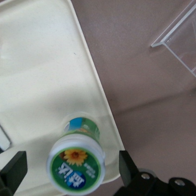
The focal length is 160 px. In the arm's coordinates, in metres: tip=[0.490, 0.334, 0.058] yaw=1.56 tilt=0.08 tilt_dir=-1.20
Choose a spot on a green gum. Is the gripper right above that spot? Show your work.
Green gum: at (76, 163)
Where the gripper would land: (74, 152)
Offset right in the picture ≈ 0.004 m
Offset up in the picture ≈ -0.003 m
Picture right, in the arm's axes = (cos(yaw), sin(yaw)) = (cos(1.56), sin(1.56)) = (0.011, 1.000)
Picture up, in the arm's axes = (-sin(yaw), cos(yaw)) = (-1.000, 0.011)
Move = offset right × picture right + offset up × picture up = 0.004 × (0.011, 1.000) + (-0.003) × (-1.000, 0.011) = (0.003, 0.004) m
Goal = tip + move = (0.490, 0.334) + (0.003, 0.004) = (0.493, 0.338) m
Length of the move = √(0.003² + 0.004²) = 0.005 m
Lined up (within 0.02 m)? 0.005 < 0.02, so yes
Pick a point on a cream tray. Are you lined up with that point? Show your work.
Cream tray: at (33, 81)
Where the gripper would land: (74, 152)
Offset right in the picture ≈ -0.062 m
Offset up in the picture ≈ 0.066 m
Picture right, in the arm's axes = (cos(yaw), sin(yaw)) = (cos(1.56), sin(1.56)) = (0.011, 1.000)
Picture up, in the arm's axes = (-sin(yaw), cos(yaw)) = (-1.000, 0.011)
Move = offset right × picture right + offset up × picture up = -0.062 × (0.011, 1.000) + 0.066 × (-1.000, 0.011) = (-0.067, -0.061) m
Goal = tip + move = (0.490, 0.334) + (-0.067, -0.061) = (0.423, 0.273) m
Length of the move = √((-0.067)² + (-0.061)²) = 0.091 m
Lined up (within 0.02 m)? 0.091 ≥ 0.02, so no
